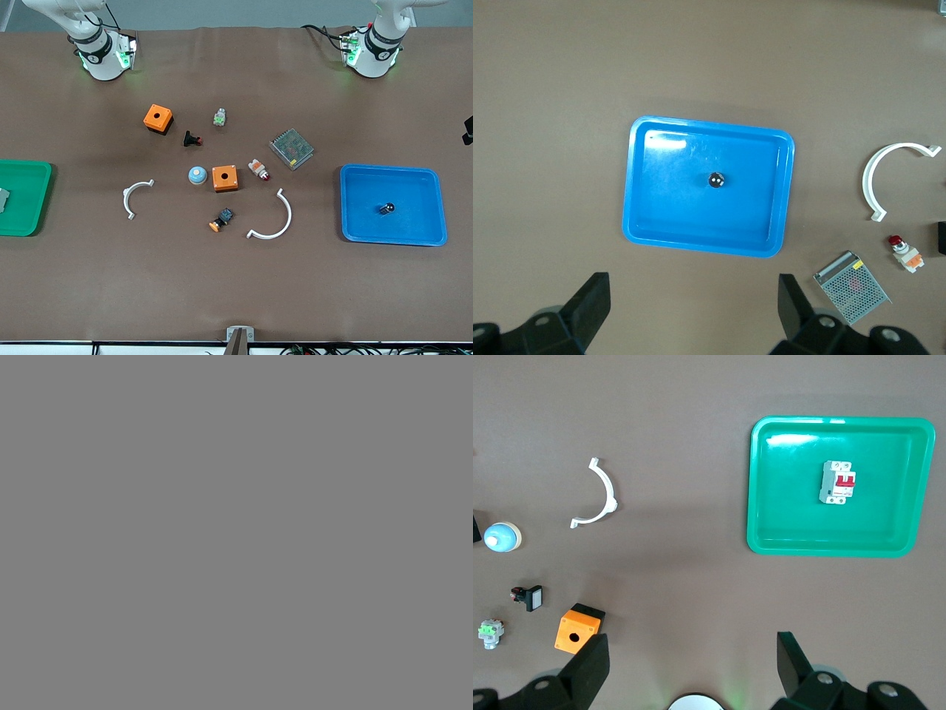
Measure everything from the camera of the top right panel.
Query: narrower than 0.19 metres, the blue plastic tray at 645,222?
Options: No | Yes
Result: No
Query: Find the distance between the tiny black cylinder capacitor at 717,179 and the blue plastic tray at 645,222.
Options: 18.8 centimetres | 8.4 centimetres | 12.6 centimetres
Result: 18.8 centimetres
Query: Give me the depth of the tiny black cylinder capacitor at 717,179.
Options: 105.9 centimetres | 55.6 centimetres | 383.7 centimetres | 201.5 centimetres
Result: 55.6 centimetres
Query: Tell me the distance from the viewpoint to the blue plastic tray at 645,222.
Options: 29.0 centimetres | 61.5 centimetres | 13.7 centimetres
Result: 61.5 centimetres
